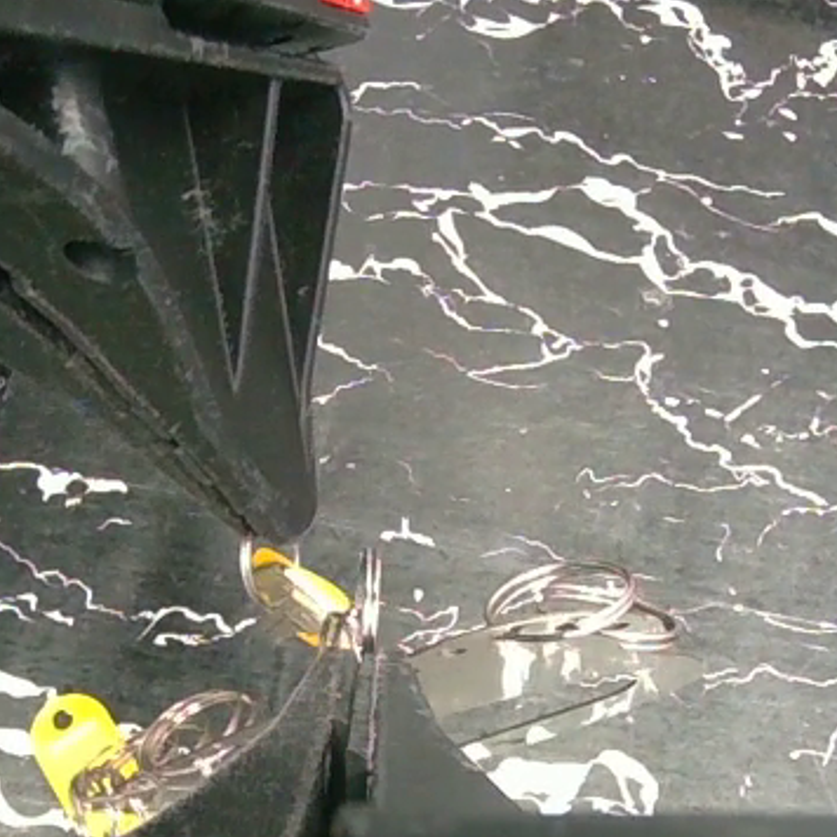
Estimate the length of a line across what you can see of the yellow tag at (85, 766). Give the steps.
Actual size ≈ 2.2 cm
Endpoints: (51, 785), (126, 745)
Size in pixels = √((126 − 51)² + (785 − 745)²) = 85 px
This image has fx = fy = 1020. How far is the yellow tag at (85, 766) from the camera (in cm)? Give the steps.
Depth = focal length × actual size / size in pixels = 1020 × 2.2 / 85 = 26.4 cm
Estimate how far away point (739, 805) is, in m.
0.297
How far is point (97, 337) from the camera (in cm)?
13.6
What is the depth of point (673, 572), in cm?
32.3
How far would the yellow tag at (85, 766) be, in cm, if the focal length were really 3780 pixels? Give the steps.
Depth = focal length × actual size / size in pixels = 3780 × 2.2 / 85 = 97.8 cm
